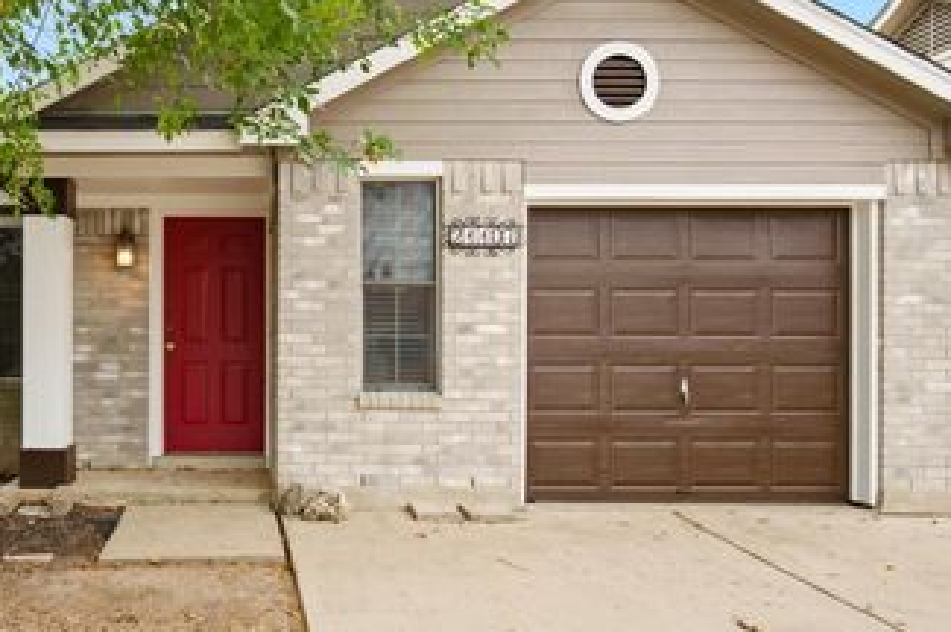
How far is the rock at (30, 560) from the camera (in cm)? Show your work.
Opposite edges: (0, 560), (54, 558)
True span ≈ 35.2 cm
Span in pixels = √((54 − 0)² + (560 − 558)²) = 54 px
Focal length ≈ 1080 px
Distance from the camera = focal length × true span / span in pixels = 1080 × 35.2 / 54 = 704.0 cm
